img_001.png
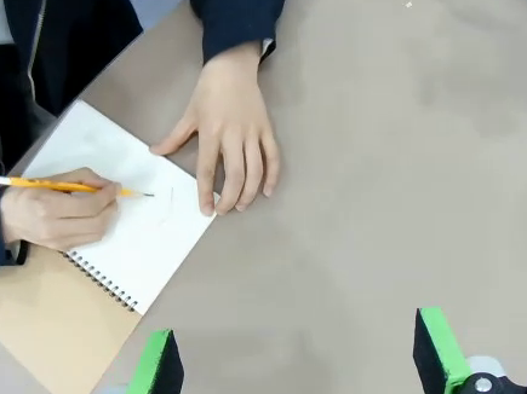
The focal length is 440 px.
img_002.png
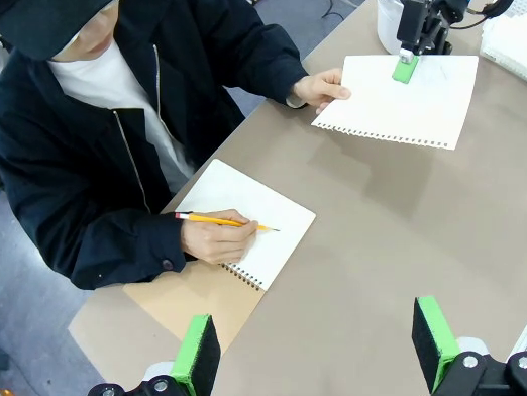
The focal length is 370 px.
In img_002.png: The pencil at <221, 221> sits 0.528 m from the camera.
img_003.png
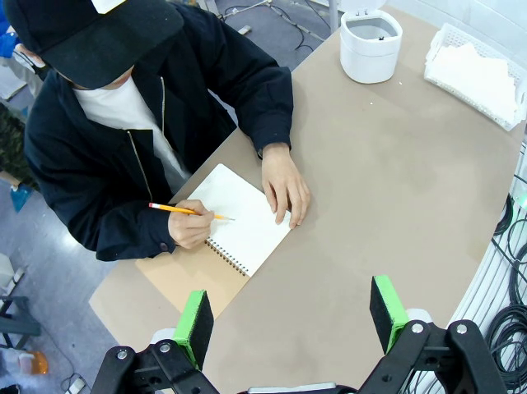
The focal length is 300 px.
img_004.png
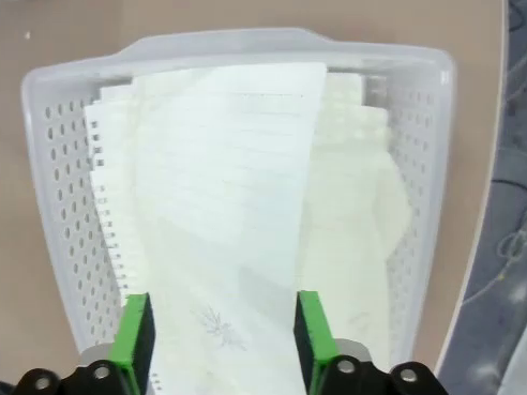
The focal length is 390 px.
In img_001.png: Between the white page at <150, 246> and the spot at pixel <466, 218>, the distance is 0.321 m.
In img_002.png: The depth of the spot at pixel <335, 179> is 0.581 m.
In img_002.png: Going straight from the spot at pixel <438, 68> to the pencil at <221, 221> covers 0.374 m.
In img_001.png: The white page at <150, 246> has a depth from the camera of 0.425 m.
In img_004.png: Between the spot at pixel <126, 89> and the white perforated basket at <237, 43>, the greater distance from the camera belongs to the spot at pixel <126, 89>.
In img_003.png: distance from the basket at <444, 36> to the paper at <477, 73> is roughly 0.146 m
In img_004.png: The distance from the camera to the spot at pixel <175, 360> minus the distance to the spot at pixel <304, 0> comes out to 0.067 m.
